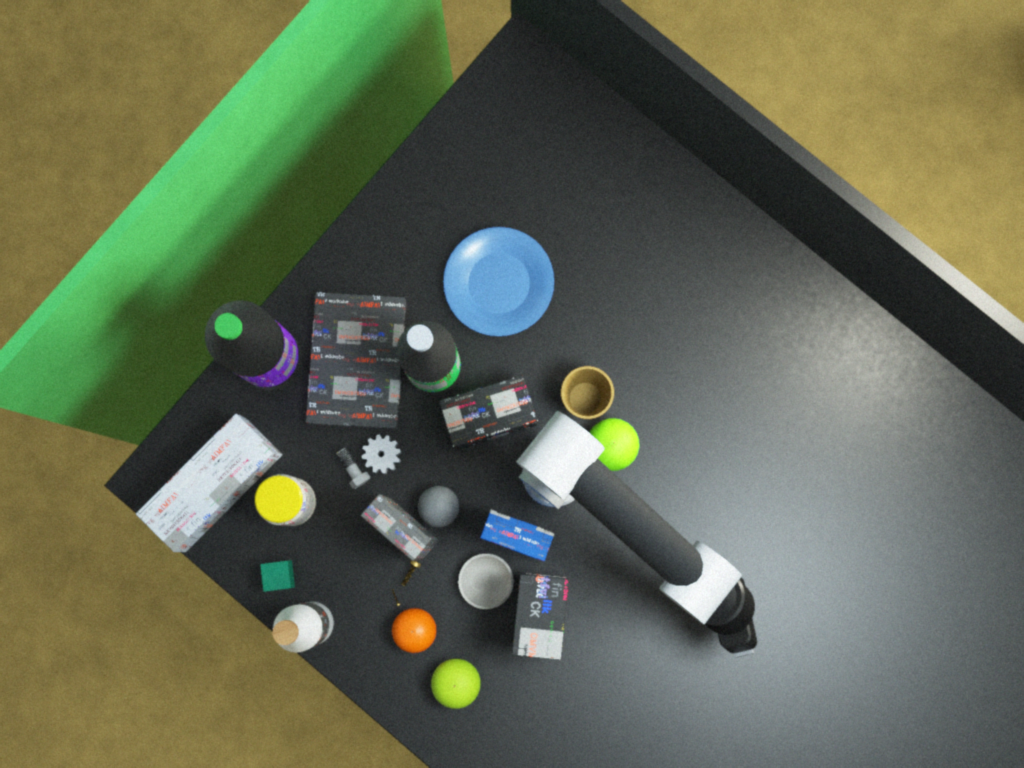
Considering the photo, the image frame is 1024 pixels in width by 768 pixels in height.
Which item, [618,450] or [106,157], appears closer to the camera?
[618,450]

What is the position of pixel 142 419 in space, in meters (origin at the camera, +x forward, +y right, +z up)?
(2.691, -0.678, -0.065)

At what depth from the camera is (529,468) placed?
1.61 metres

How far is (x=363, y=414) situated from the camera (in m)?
2.04

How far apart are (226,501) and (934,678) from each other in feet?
3.28

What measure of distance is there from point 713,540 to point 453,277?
1.697 ft

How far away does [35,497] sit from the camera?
292.7cm

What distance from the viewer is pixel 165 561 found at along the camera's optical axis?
2.91 meters

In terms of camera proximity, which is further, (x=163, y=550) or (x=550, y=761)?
(x=163, y=550)

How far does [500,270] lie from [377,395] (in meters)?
0.25

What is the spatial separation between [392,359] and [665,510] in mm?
435

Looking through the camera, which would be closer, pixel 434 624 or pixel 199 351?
pixel 434 624

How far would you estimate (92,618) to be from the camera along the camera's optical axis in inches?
114.15

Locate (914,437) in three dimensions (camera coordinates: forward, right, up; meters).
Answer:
(2.051, 0.563, -0.075)

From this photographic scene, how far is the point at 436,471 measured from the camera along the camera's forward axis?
6.729 feet

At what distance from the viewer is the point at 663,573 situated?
1707mm

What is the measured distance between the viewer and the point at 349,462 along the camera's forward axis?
2.04 m
